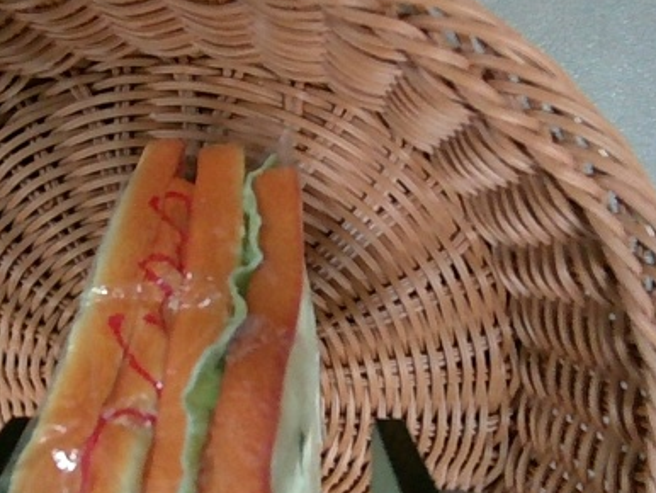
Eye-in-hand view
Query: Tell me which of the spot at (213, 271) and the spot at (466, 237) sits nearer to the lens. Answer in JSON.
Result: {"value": "spot at (213, 271)"}
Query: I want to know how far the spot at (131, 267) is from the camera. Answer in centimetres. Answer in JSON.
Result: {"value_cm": 15}
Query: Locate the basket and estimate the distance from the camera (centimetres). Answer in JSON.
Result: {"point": [478, 235], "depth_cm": 20}
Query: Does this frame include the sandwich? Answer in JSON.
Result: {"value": true}
